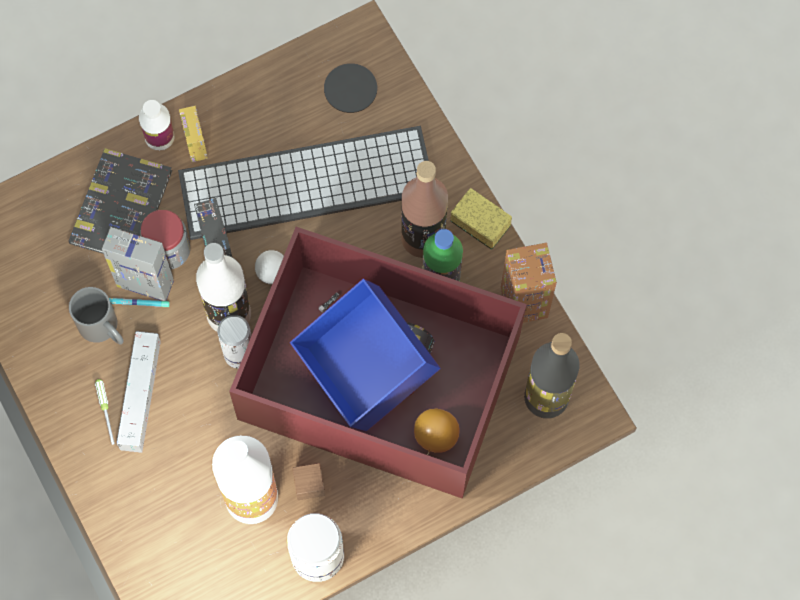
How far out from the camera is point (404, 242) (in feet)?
10.709

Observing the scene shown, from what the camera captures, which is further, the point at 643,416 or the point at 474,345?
the point at 643,416

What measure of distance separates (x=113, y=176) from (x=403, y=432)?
683mm

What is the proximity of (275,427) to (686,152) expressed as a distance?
143.7 centimetres

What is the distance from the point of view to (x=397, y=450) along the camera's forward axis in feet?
9.835

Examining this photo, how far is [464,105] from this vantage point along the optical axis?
4.213 metres

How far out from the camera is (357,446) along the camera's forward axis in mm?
3065

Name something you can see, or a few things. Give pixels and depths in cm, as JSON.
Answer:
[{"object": "bin", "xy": [364, 355], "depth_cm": 313.8}, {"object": "mug", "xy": [94, 315], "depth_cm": 324.1}]

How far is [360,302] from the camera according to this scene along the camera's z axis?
124.10 inches

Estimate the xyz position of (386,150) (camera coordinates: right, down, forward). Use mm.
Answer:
(-24, -262, 3330)

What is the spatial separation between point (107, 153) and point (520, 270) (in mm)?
779

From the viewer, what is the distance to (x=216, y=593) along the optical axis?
3091 millimetres

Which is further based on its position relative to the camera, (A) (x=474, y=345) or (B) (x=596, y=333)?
(B) (x=596, y=333)

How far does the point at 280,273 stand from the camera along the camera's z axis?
3092 mm

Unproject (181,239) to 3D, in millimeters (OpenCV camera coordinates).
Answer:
(-368, -102, 3196)

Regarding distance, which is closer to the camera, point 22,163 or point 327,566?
point 327,566

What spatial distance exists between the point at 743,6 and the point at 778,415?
3.148 feet

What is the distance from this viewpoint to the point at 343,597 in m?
3.854
